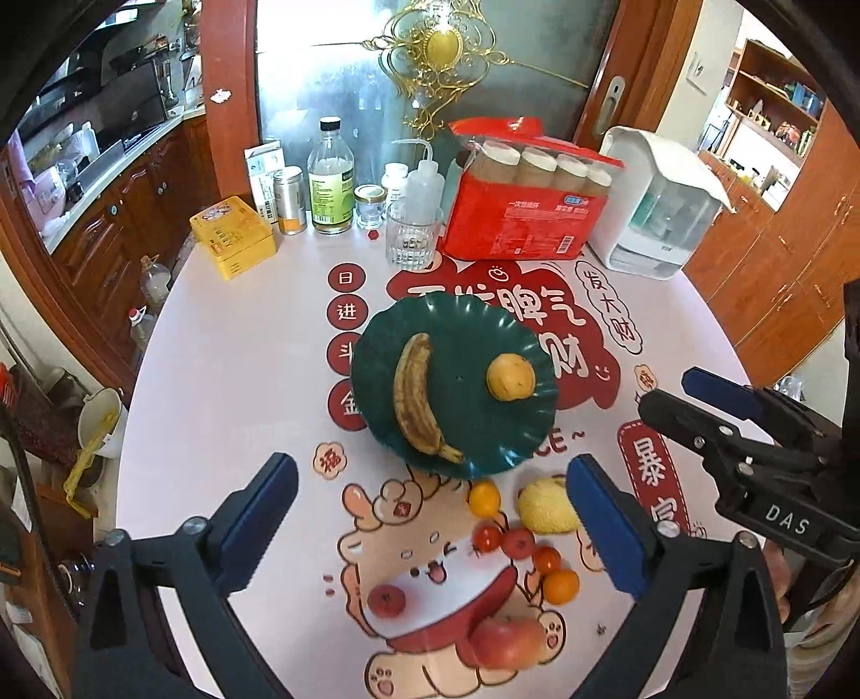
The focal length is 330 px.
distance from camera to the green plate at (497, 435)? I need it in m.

0.35 metres.

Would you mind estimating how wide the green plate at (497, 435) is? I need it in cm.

24 centimetres.

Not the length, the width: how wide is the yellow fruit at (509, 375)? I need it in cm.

5 centimetres.

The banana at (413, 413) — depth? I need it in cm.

32 centimetres.

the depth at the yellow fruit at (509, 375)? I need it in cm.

35 centimetres.

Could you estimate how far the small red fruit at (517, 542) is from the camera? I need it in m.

0.27 metres.

